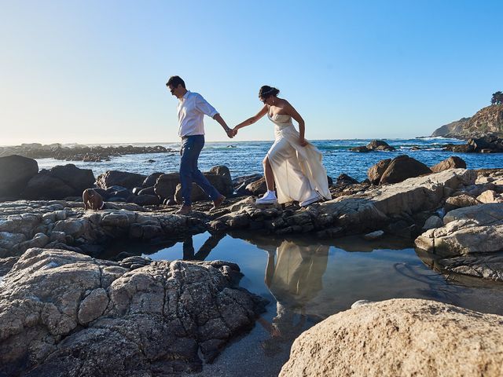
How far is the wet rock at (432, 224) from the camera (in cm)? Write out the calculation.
Opposite edges: (422, 227), (442, 222)
Actual span: about 31.9 cm
Apparent span = sqrt((442 - 422)^2 + (227 - 222)^2) = 21 px
Focal length: about 340 px
Distance = focal length * actual span / apparent span = 340 * 31.9 / 21 = 516.5 cm
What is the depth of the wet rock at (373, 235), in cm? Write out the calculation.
Opposite edges: (364, 238), (383, 231)
Actual span: about 30.6 cm
Apparent span = sqrt((383 - 364)^2 + (238 - 231)^2) = 20 px
Distance = focal length * actual span / apparent span = 340 * 30.6 / 20 = 520.2 cm
